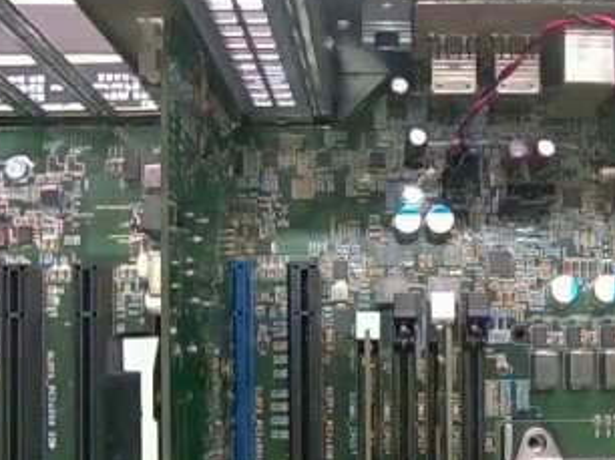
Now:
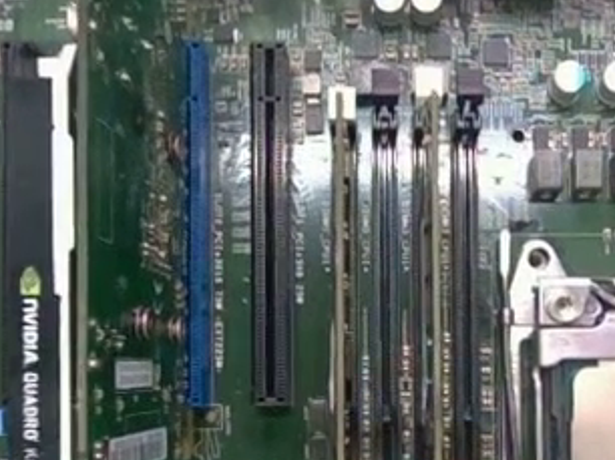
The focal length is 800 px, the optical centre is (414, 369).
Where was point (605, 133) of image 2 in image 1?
[596, 331]
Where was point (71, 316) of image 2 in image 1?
out of view
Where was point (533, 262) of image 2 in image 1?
[532, 445]
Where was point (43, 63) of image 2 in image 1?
[128, 349]
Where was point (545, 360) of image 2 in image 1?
out of view
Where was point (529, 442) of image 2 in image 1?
out of view
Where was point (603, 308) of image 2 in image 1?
out of view
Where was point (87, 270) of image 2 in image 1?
out of view
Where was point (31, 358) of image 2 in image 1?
out of view
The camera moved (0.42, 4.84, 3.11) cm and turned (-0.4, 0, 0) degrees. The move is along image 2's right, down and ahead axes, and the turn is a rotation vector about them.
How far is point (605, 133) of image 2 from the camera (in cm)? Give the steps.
In image 1: (596, 331)
Lens distortion: small
Without the rotation = (596, 331) rotated by (0.4, 0, 0) degrees = (596, 325)
Parallax in y = 325 - 133 = 192 px
Pixels from centre = 325 - 369 = -44 px
Depth = (focal length · move down - pixels from centre · move ahead) / parallax = (800 · 4.84 - (-44) · 3.11) / 192 = (3872 - (-136.84)) / 192 = 4008.84 / 192 = 20.9 cm
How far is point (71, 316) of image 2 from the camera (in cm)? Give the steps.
In image 1: out of view, so can't triangulate
Depth by eye ≈ 13.3 cm
